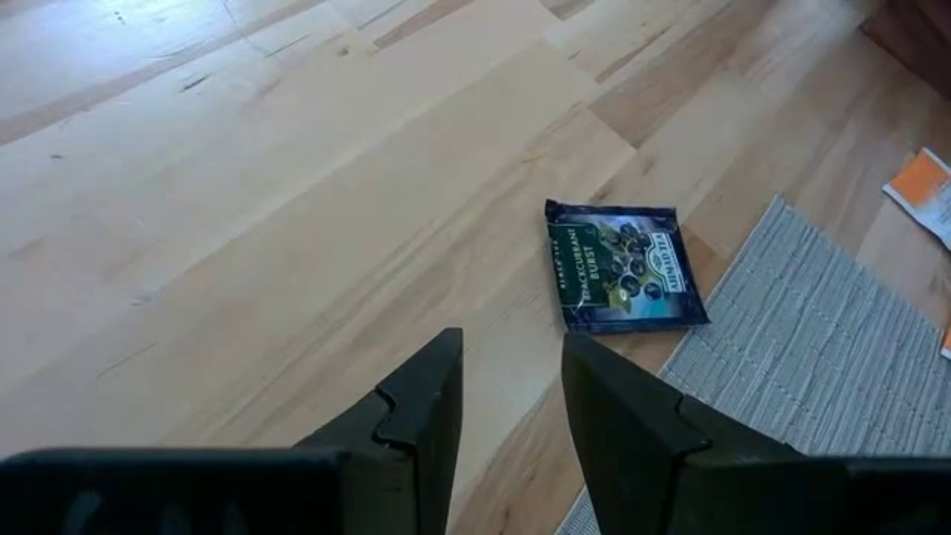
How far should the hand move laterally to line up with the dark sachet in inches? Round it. right by 2 inches
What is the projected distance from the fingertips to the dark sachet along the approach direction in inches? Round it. 4 inches
